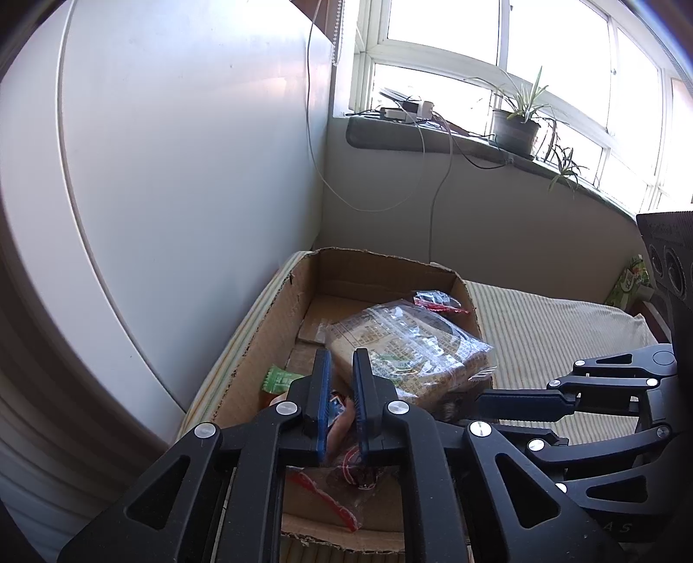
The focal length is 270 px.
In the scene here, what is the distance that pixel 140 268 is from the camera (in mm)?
137

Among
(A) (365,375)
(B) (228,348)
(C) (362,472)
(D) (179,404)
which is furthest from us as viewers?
(B) (228,348)

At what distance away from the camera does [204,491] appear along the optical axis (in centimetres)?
4.4

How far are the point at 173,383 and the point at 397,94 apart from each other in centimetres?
123.4

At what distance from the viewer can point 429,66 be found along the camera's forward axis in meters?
0.915

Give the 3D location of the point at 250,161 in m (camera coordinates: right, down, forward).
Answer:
(-0.101, -0.141, 0.264)

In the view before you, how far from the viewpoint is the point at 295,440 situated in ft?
0.226

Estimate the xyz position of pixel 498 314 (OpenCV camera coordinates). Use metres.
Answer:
(0.210, 0.035, 0.312)

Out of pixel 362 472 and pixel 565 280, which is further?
pixel 565 280

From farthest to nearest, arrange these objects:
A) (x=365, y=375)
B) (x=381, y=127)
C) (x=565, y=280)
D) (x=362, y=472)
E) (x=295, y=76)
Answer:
(x=565, y=280), (x=381, y=127), (x=295, y=76), (x=362, y=472), (x=365, y=375)

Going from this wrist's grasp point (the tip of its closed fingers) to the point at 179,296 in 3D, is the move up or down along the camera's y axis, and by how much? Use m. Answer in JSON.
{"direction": "up", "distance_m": 0.028}

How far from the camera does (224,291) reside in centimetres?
26.4

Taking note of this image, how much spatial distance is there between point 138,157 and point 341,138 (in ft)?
1.843

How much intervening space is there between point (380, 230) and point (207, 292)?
0.547 meters

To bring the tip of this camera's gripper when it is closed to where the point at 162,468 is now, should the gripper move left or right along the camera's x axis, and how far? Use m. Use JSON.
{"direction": "left", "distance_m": 0.047}

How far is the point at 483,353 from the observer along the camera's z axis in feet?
0.529

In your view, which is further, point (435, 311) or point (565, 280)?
point (565, 280)

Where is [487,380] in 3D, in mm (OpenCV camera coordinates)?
(103, 65, 162)

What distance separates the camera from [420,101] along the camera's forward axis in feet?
1.845

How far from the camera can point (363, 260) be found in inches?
11.31

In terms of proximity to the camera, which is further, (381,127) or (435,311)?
(381,127)

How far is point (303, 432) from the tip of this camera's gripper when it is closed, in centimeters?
6.0

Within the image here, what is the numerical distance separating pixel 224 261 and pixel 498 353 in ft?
1.038

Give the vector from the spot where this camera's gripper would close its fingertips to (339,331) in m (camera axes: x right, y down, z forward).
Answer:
(-0.002, -0.001, 0.075)

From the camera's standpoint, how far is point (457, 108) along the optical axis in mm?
1038

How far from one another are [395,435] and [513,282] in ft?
2.695

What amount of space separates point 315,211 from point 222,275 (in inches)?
16.18
